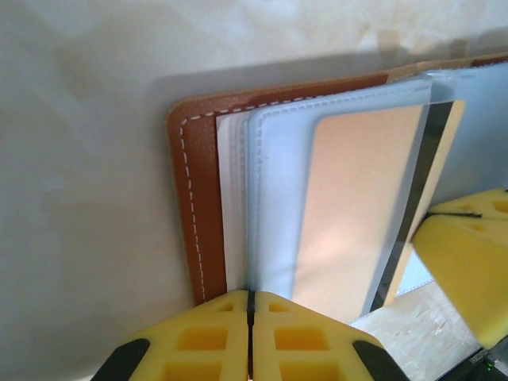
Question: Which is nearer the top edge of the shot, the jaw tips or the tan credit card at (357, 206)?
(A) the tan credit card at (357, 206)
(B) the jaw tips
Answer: (A) the tan credit card at (357, 206)

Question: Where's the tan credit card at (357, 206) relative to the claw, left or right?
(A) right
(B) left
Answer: (A) right

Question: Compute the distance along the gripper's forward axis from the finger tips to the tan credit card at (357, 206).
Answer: 15 millimeters

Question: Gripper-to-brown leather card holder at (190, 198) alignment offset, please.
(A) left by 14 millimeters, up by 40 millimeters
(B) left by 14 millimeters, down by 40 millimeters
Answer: (A) left by 14 millimeters, up by 40 millimeters

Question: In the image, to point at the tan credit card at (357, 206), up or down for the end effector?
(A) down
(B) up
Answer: (B) up

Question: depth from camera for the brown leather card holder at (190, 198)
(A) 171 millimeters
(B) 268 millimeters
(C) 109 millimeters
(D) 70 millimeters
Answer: (D) 70 millimeters

